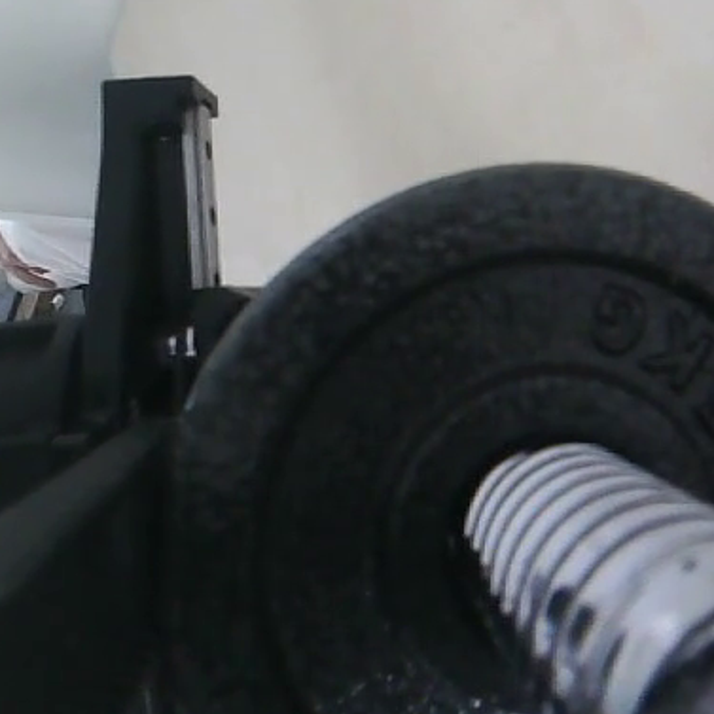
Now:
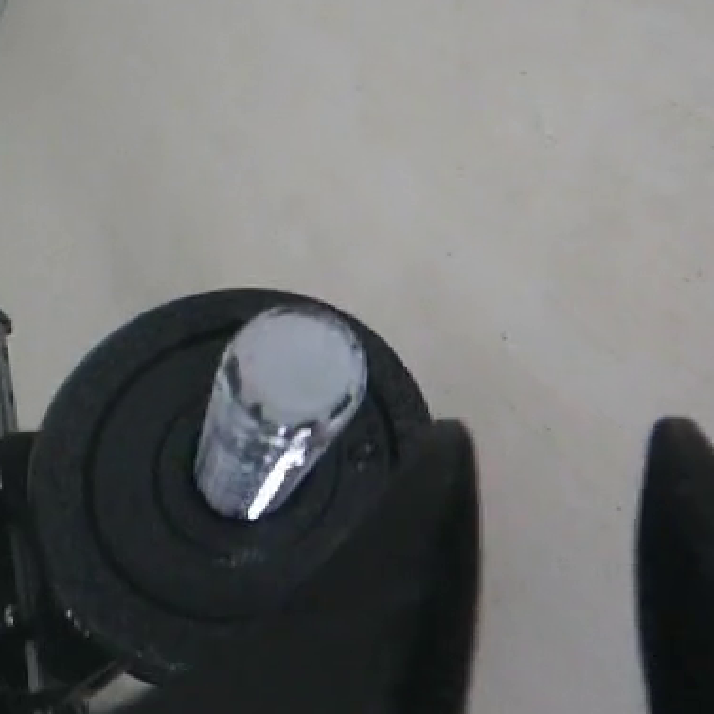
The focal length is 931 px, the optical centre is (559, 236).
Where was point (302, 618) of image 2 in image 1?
on the gripper
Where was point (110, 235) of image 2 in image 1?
[329, 2]
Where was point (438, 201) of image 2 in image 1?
out of view
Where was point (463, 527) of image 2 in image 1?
on the gripper
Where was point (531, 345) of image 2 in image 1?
out of view
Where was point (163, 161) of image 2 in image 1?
out of view
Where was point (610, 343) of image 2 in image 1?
out of view
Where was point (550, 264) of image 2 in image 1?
out of view
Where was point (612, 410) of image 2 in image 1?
out of view
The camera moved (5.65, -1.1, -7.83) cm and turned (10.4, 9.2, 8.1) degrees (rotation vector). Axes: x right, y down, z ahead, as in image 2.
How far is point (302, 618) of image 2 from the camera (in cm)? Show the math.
In image 1: it moves with the camera, so can't triangulate
Depth ≈ 7.4 cm
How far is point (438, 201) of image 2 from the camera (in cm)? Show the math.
In image 1: out of view, so can't triangulate
Depth ≈ 38.2 cm
